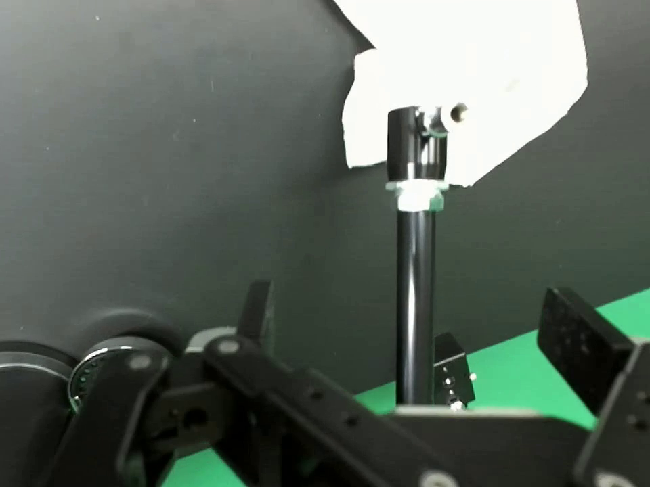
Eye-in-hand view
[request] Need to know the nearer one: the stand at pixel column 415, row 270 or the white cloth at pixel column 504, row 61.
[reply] the stand
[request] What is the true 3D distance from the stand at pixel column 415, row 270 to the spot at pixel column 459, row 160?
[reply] approximately 19.0 cm
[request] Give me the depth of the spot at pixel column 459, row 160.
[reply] approximately 41.7 cm
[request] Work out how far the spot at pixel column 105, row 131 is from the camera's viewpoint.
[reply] approximately 35.9 cm
